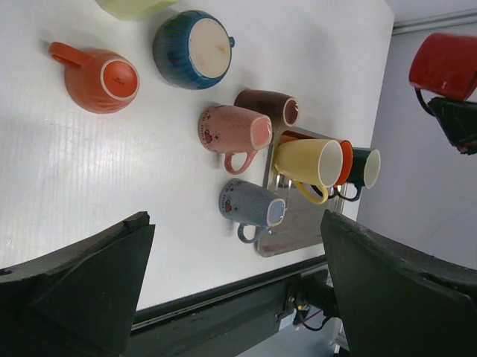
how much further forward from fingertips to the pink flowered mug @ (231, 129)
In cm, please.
20.7 cm

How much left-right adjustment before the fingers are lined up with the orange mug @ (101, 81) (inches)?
4.8 in to the left

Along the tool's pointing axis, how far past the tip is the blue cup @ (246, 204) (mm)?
168 mm

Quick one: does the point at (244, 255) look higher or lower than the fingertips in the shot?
lower

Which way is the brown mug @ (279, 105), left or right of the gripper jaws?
right

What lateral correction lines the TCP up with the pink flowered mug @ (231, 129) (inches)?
0.4 in to the left

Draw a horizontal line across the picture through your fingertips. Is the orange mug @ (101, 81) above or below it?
above

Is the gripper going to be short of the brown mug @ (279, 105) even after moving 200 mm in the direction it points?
yes

